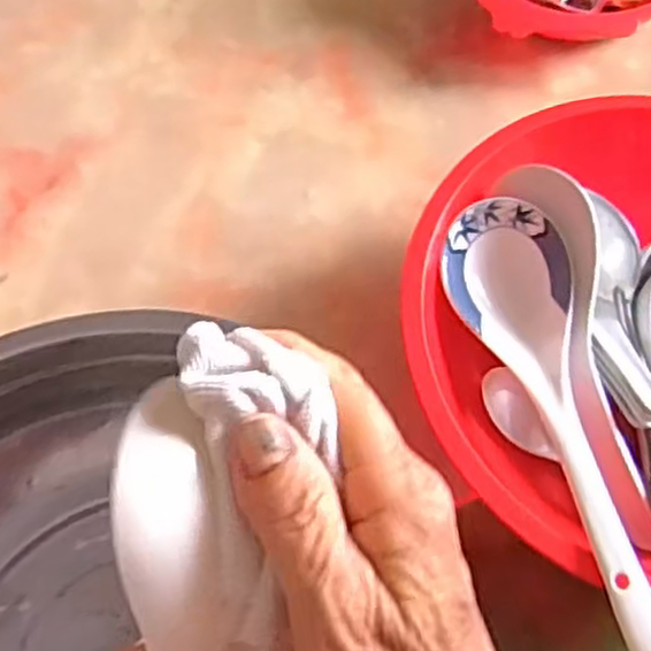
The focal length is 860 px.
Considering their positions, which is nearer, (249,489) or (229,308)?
(249,489)

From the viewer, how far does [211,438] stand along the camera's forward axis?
0.24m

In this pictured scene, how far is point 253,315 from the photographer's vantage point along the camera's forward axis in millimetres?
471

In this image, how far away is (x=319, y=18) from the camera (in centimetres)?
56.2

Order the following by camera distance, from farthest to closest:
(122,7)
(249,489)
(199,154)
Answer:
(122,7), (199,154), (249,489)

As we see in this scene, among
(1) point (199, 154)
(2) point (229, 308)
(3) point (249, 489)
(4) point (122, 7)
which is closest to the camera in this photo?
(3) point (249, 489)

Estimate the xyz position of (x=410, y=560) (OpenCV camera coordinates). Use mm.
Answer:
(23, 60, 229)

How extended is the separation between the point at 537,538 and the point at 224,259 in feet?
0.77

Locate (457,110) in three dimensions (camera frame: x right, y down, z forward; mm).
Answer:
(82, -134, 519)

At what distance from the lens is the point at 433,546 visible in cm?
23.2

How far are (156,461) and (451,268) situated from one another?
21.1cm

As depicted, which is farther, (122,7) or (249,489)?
(122,7)

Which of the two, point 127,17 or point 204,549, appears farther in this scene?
point 127,17

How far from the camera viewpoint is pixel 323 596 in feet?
0.73

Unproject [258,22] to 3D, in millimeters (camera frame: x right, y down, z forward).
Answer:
(-45, -202, 563)

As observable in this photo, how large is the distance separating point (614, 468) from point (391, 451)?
6.80 inches

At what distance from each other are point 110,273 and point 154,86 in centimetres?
13.2

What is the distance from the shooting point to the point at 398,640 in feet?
0.73

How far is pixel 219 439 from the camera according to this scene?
0.24m

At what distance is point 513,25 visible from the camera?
497mm

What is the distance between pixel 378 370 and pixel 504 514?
12.1cm

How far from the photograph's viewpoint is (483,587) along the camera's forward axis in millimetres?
401

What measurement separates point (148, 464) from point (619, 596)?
0.609 feet
